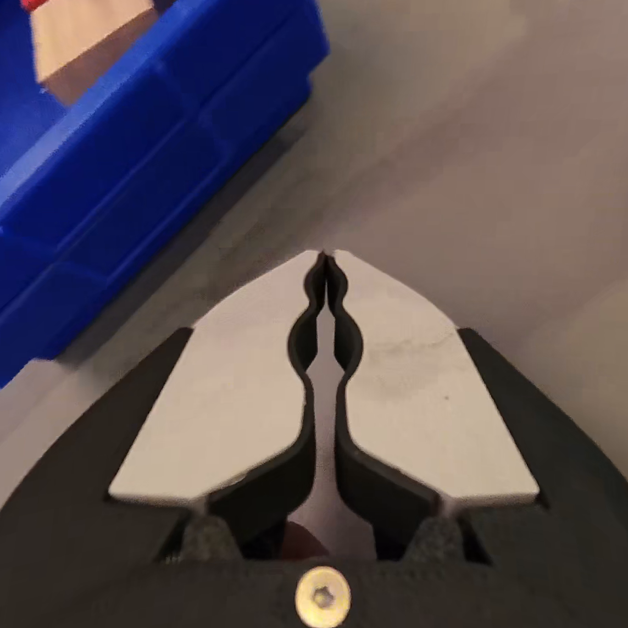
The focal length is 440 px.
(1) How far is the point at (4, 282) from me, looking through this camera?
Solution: Maybe 0.160m.
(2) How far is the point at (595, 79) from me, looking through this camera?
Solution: Maybe 0.165m.
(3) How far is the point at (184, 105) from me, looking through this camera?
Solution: Maybe 0.159m.
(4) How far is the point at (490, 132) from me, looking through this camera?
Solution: Maybe 0.175m.
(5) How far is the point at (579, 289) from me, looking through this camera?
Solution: Maybe 0.144m.
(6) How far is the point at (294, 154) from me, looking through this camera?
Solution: Maybe 0.209m.
